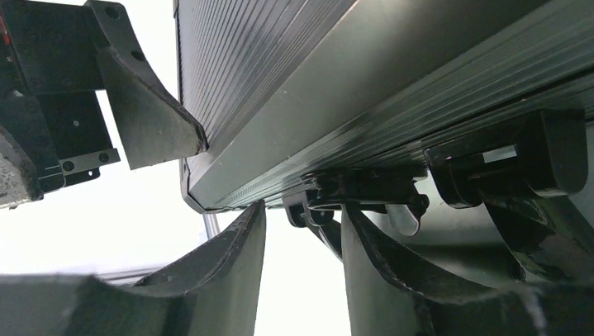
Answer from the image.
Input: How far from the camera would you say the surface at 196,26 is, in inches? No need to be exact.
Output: About 8 inches from the camera.
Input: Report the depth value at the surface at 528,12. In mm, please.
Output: The camera is 40 millimeters from the surface at 528,12.
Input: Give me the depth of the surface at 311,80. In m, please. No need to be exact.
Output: It's 0.07 meters away.
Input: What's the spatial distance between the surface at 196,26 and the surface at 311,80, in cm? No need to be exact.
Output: That's roughly 17 centimeters.
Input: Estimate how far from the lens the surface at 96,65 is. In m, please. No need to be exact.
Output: It's 0.21 meters away.
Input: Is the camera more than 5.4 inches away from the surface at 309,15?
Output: Nope
